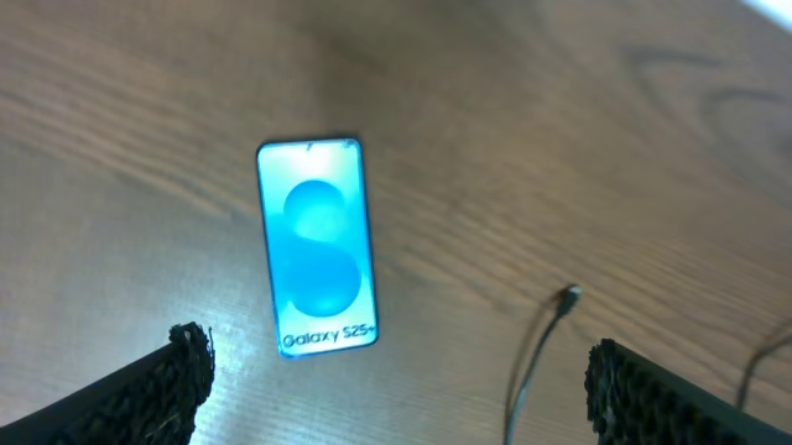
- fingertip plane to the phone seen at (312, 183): 20.6 cm
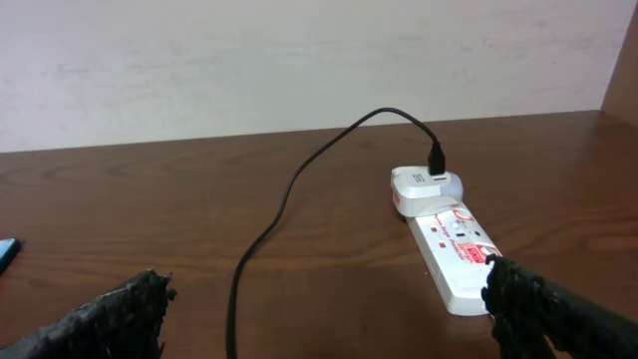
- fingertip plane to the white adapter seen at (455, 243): 17.8 cm
